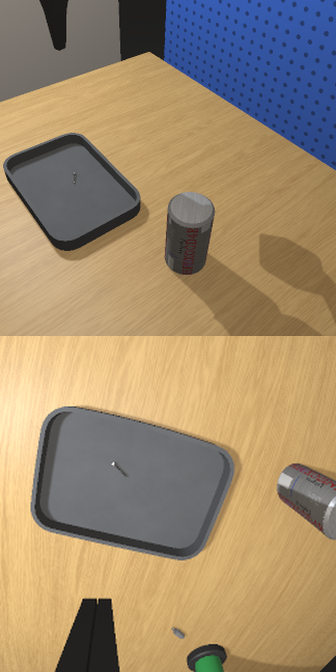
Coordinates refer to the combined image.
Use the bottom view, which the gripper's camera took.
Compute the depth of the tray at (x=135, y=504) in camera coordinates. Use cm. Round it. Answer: The depth is 35 centimetres.
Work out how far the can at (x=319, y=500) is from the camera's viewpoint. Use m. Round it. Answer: About 0.27 metres.
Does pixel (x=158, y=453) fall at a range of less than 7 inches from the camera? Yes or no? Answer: No
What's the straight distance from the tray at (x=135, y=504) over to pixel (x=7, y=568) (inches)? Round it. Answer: Around 10 inches.
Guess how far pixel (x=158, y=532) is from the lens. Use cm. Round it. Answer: It's about 37 centimetres away.
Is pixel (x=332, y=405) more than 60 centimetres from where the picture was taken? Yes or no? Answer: No
